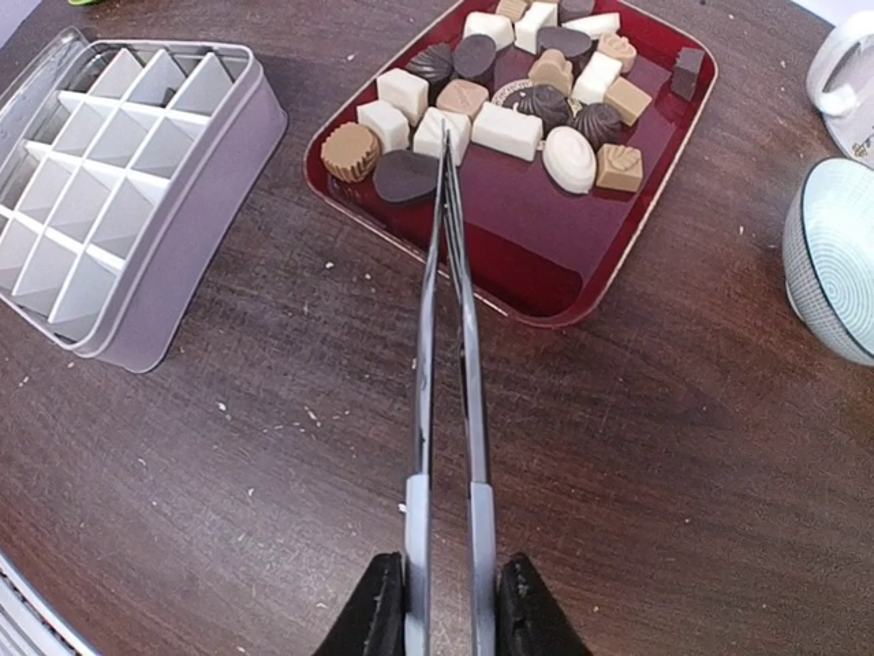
Question: How distant is the chocolate @ x=508, y=130 from the gripper fingertips?
Answer: It's 209 millimetres.

Question: Where is the ribbed bowl @ x=833, y=253 left-right relative to the gripper fingers, and how far?
Answer: Maybe 227 millimetres to the right.

Question: End effector frame, image vertical: up or down toward the red tray @ x=546, y=260?
Answer: Up.

Question: I'm aiming for the red tray @ x=546, y=260: left or right from here?
Answer: Right, judging by the image.

